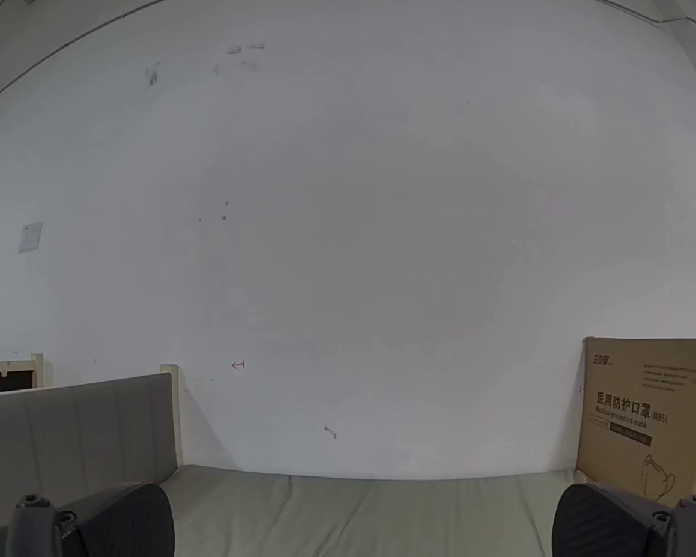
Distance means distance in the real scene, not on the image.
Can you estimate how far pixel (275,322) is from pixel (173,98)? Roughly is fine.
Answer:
49 inches
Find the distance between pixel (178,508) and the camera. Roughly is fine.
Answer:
28 inches
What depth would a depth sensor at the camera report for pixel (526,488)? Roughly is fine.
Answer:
33 inches
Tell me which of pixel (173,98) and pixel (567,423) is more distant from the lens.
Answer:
pixel (173,98)
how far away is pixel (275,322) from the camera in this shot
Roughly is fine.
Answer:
46 inches
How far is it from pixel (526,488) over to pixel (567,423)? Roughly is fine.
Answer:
12 inches
